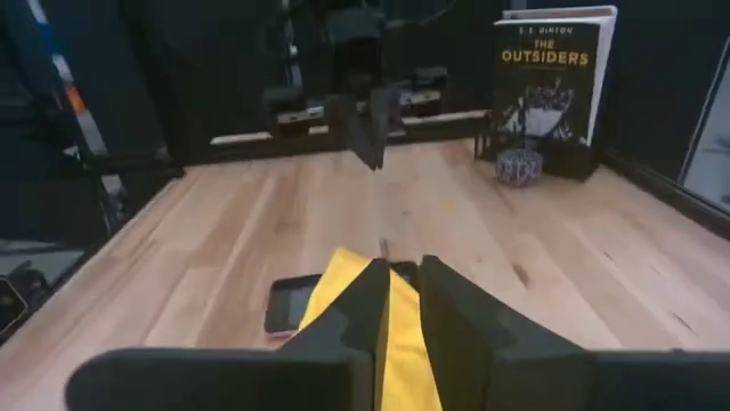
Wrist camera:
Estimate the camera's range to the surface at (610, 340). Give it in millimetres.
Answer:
Roughly 289 millimetres from the viewpoint.
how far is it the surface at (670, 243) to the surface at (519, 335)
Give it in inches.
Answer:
17.4 inches or so.
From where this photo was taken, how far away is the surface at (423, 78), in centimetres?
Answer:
About 37.3 centimetres.
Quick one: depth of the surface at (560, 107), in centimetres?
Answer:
It's roughly 50.4 centimetres from the lens.
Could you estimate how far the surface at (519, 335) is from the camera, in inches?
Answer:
Around 2.5 inches.
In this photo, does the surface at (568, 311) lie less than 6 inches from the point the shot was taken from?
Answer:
No.
